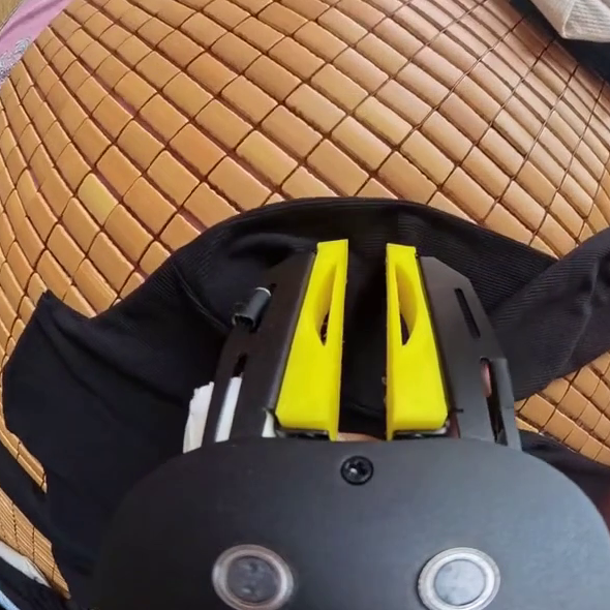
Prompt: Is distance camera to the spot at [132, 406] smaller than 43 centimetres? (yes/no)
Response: Yes.

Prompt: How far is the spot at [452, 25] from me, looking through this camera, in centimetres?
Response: Estimated at 14.3 centimetres.

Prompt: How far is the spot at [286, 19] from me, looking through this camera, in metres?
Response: Estimated at 0.151 metres.

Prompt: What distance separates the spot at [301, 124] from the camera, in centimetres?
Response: Close to 16.3 centimetres.

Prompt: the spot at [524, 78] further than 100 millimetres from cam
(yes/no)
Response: Yes.

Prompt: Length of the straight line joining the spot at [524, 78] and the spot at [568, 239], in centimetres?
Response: Straight line: 15.0 centimetres.

